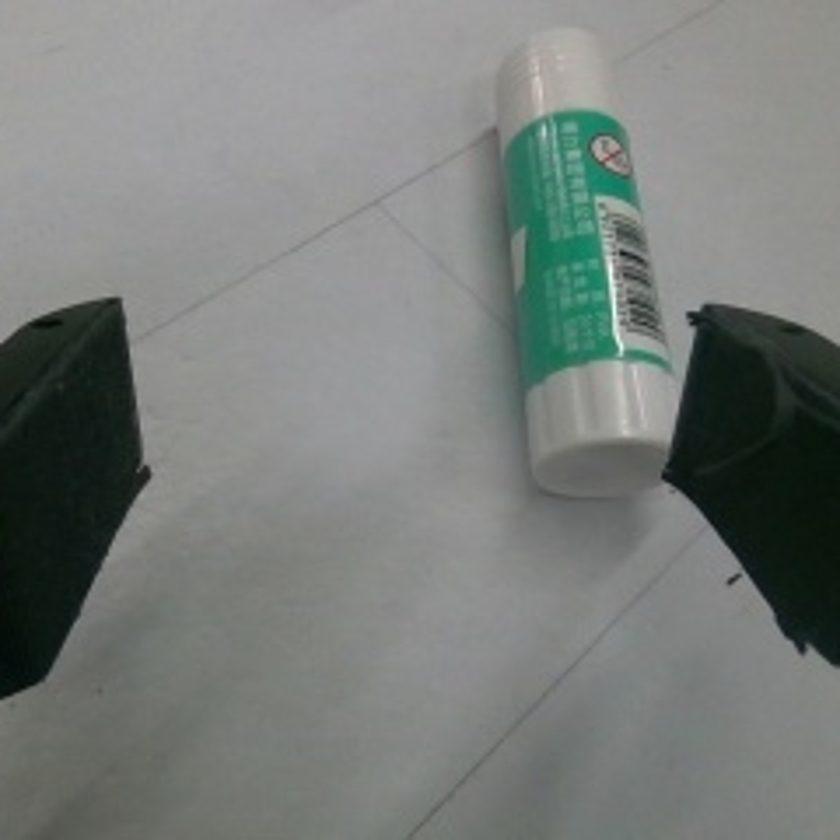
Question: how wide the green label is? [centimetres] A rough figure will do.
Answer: 2 centimeters.

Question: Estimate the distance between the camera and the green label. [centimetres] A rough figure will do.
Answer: 13 centimeters.

